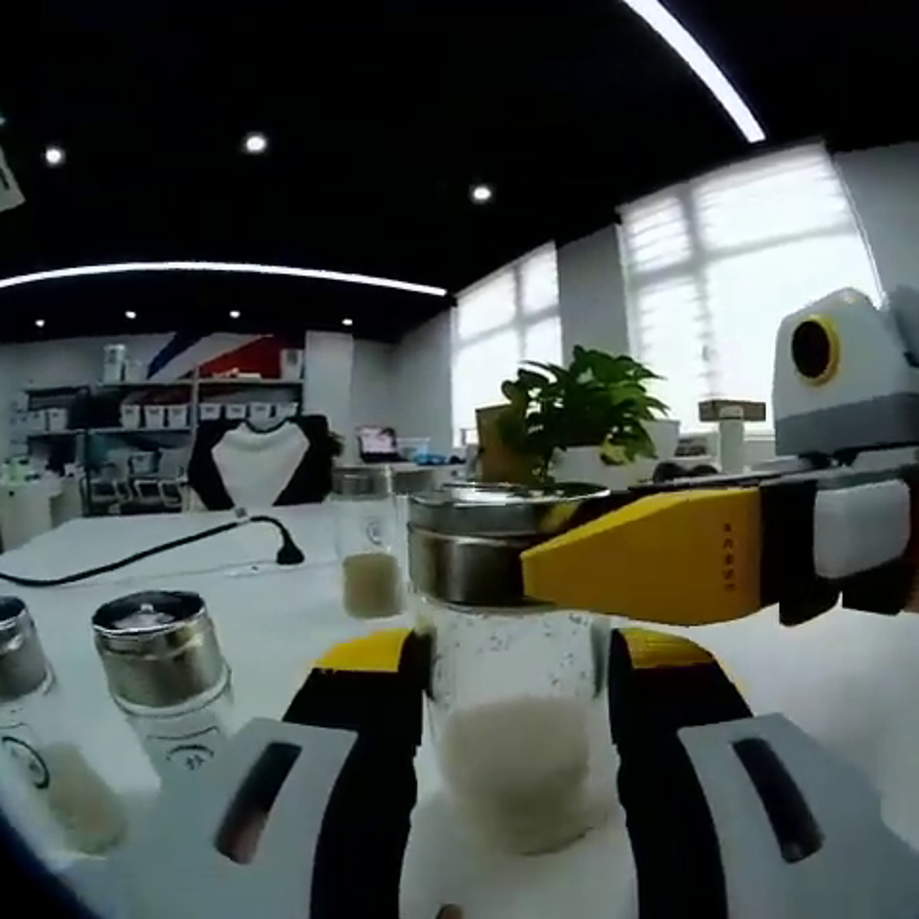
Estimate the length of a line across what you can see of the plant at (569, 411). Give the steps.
True size ≈ 36.0 cm
Endpoints: (498, 427), (649, 394)
Size in the image = √((649 − 498)² + (427 − 394)²) = 155 px
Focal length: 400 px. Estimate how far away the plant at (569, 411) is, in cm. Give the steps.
Distance from the camera = focal length × true size / size in the image = 400 × 36.0 / 155 = 92.9 cm
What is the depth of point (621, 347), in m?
2.688
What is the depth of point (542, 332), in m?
3.355
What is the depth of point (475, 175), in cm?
254.4
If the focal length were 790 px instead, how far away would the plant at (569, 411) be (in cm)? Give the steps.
Distance from the camera = focal length × true size / size in the image = 790 × 36.0 / 155 = 183.5 cm
